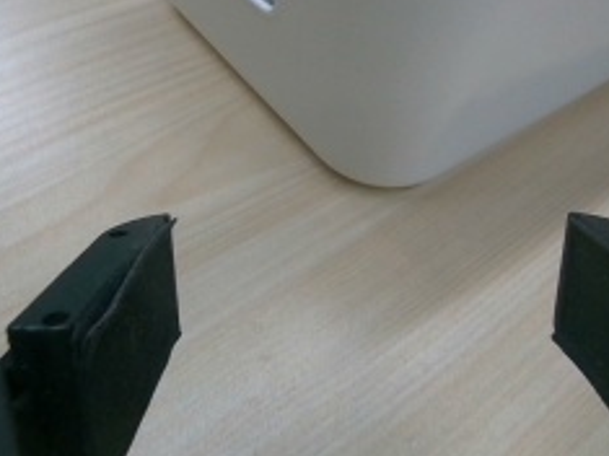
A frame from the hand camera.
### I want the one farther from the camera, the spot at [216, 128] or the spot at [537, 384].
the spot at [216, 128]

### Depth reading at the white plastic tub near [449, 63] in metres?
approximately 0.154 m

### What's the distance to the spot at [281, 167] from the camera position in metres?
approximately 0.215 m

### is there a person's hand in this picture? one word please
no

### Depth estimate for the spot at [501, 102], please. I need it in metres.
approximately 0.190 m

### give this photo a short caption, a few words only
pale rounded object on light wood

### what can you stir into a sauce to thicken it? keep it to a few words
a cornflour and water slurry

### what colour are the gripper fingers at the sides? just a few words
black or very dark

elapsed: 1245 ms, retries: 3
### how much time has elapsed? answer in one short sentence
1245 ms have elapsed.

